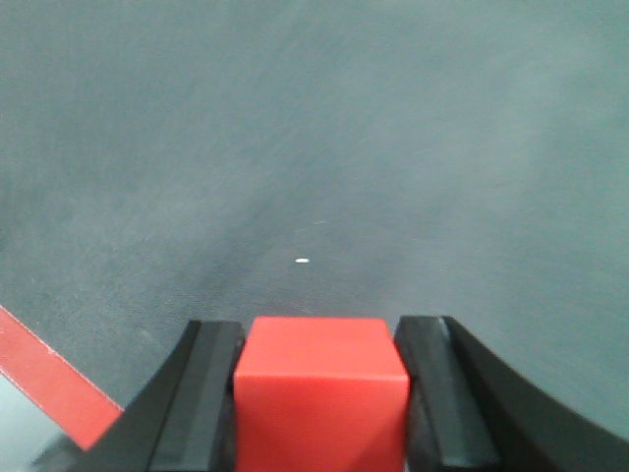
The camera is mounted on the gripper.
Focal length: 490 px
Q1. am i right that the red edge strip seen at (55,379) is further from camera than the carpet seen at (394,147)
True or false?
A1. False

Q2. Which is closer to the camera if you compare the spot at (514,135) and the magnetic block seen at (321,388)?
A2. The magnetic block seen at (321,388)

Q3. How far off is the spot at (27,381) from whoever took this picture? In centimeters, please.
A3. About 32.1 centimeters

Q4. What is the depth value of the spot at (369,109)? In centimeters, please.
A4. About 43.4 centimeters

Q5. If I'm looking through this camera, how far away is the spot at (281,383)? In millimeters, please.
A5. About 93 millimeters

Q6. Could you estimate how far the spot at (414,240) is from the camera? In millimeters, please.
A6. About 380 millimeters

